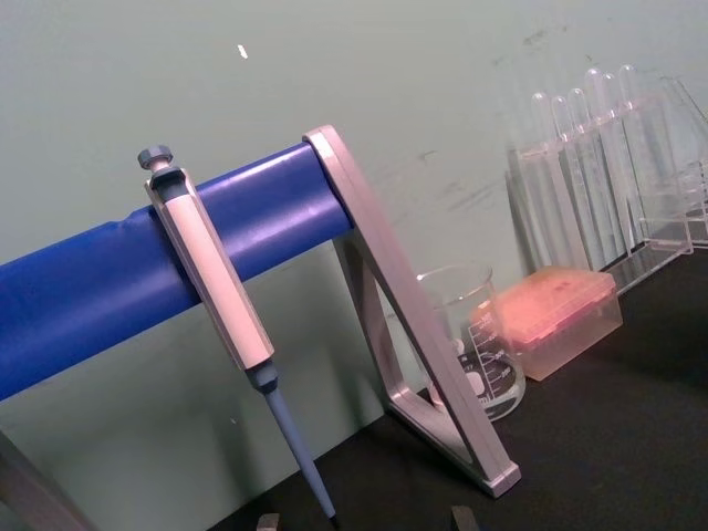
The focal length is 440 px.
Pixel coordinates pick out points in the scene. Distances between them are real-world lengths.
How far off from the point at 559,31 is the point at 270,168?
535 millimetres

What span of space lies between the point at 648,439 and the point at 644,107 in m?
0.50

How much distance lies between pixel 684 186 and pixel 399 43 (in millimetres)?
479

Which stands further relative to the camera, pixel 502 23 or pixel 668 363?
pixel 502 23

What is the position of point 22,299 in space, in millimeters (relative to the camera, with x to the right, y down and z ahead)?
(-182, 22, 236)

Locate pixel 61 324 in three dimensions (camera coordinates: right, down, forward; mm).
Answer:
(-164, 37, 241)

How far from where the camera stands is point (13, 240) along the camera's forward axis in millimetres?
402

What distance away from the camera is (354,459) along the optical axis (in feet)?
1.55

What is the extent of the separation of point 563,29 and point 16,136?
0.68 metres

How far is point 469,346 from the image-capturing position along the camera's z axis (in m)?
0.43

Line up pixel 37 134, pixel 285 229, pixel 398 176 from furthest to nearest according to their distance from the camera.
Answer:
pixel 398 176 → pixel 37 134 → pixel 285 229

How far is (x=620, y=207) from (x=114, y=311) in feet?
2.18

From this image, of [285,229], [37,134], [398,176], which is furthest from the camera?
[398,176]

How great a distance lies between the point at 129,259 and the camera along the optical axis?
0.833ft

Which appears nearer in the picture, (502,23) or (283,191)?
(283,191)

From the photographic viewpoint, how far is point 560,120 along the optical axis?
1.990ft

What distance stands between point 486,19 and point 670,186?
36.3 centimetres

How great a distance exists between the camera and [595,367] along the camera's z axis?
0.46 meters

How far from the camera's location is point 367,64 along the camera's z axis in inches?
20.22

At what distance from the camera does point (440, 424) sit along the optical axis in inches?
17.44

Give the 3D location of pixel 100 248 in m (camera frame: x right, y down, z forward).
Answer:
(-0.149, -0.006, 0.251)

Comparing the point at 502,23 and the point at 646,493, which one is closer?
the point at 646,493

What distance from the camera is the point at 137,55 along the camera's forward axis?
43.0 cm
